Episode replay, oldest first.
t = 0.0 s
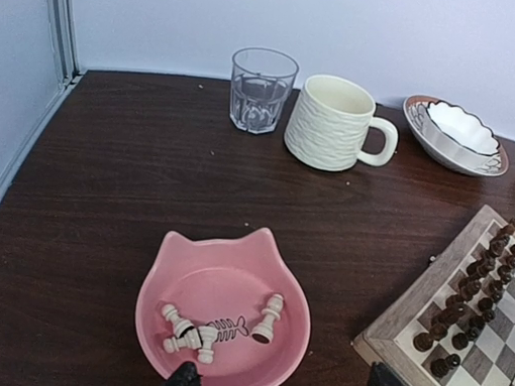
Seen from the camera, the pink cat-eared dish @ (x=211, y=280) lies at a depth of 28 cm.
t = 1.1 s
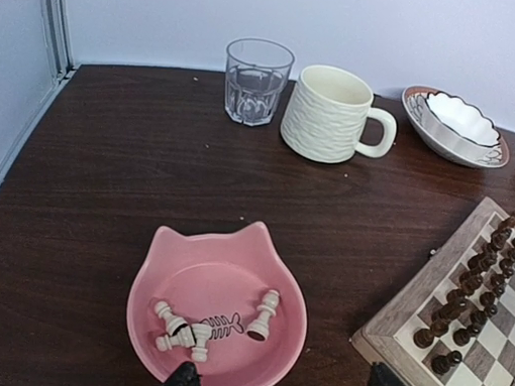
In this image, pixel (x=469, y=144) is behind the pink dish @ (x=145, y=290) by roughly 17 cm.
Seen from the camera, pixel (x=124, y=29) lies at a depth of 48 cm.
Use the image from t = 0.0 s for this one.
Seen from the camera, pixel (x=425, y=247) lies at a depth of 35 cm.
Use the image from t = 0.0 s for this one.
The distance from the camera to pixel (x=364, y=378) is 24 cm.
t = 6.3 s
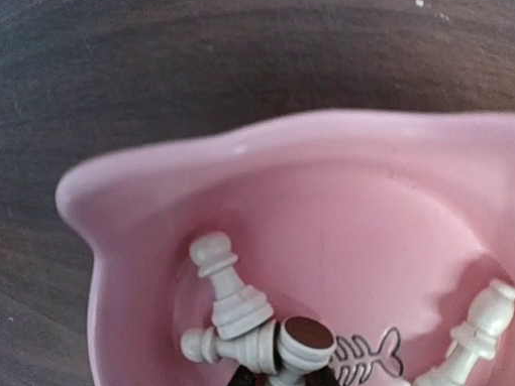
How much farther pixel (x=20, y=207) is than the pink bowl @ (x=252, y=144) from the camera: 7 cm.
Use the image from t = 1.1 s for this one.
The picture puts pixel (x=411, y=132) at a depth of 49 cm.
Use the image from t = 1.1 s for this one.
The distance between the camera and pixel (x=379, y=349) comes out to 23 cm.
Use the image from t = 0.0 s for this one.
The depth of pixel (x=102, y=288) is 27 cm.
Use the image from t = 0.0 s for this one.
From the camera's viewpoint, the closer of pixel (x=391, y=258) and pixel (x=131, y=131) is pixel (x=391, y=258).
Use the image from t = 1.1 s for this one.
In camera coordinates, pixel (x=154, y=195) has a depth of 33 cm.
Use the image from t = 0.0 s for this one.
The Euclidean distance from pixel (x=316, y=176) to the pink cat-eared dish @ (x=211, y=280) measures 19 cm.
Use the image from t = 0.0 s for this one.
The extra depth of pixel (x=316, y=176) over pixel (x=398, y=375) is 18 cm.
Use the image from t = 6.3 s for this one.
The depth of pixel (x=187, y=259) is 10 cm.
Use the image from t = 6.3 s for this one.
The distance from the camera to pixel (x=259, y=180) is 9 cm.
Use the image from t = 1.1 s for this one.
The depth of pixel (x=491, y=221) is 35 cm.
